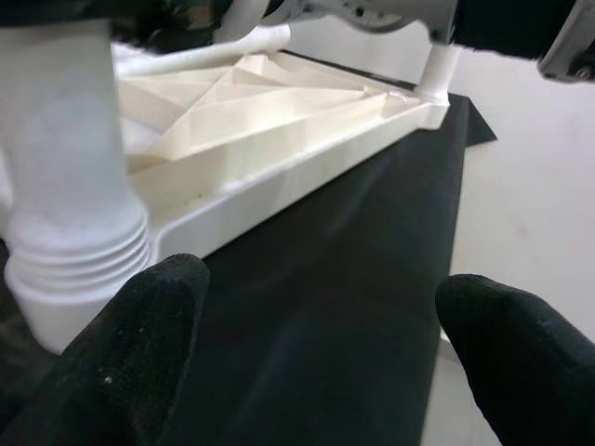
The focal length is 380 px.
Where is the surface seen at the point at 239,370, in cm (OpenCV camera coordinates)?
(-2.7, 6.7, 17.1)

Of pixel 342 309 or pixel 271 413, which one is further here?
pixel 342 309

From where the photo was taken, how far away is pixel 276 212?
28.5 centimetres

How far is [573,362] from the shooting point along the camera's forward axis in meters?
0.06

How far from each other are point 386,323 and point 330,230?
0.284ft

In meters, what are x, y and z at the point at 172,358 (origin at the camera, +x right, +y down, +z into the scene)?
(-0.024, 0.026, 0.073)

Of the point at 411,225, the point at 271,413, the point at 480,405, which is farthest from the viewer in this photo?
the point at 411,225

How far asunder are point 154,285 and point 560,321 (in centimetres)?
7.7

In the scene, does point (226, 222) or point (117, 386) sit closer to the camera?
point (117, 386)

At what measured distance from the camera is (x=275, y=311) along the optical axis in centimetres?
20.6

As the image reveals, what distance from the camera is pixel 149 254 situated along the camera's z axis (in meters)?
0.18

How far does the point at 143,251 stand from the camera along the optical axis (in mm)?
176

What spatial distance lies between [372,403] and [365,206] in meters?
0.18

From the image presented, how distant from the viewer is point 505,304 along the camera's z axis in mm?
76

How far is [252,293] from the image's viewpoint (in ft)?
0.70

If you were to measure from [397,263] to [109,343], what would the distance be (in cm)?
22.7

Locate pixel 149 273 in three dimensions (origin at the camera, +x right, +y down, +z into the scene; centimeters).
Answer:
(-3.1, 1.1, 7.9)

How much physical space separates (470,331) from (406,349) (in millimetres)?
125

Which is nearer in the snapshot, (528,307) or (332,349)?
(528,307)

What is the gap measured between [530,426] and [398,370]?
0.13 meters

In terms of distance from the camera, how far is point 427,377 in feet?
0.62

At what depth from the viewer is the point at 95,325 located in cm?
6.8

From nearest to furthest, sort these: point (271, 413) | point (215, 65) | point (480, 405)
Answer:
point (480, 405)
point (271, 413)
point (215, 65)
